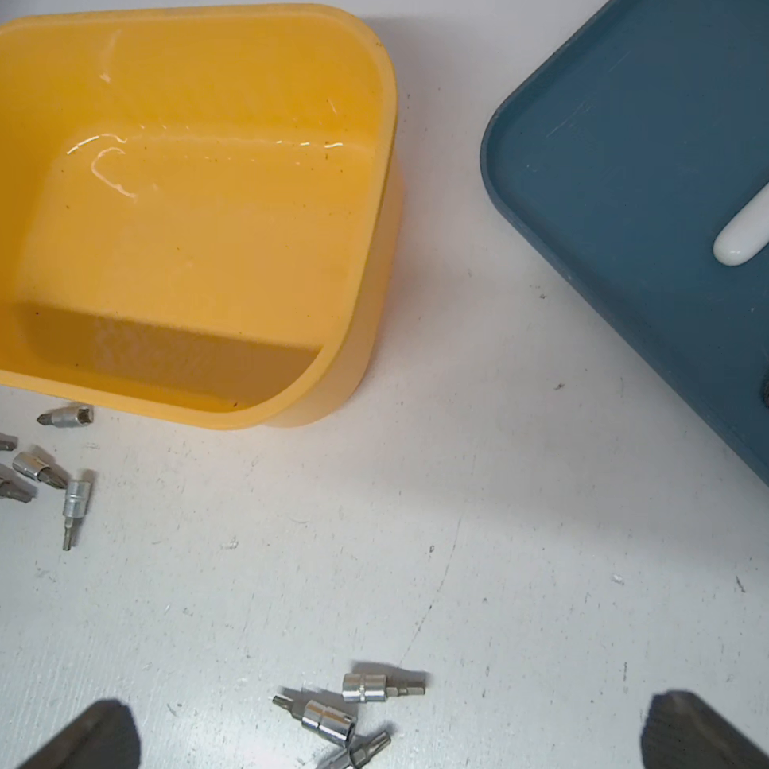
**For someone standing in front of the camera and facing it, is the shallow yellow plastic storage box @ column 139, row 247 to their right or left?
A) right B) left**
A)

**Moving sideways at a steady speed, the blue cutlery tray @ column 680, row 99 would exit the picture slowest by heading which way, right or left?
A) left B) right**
A)

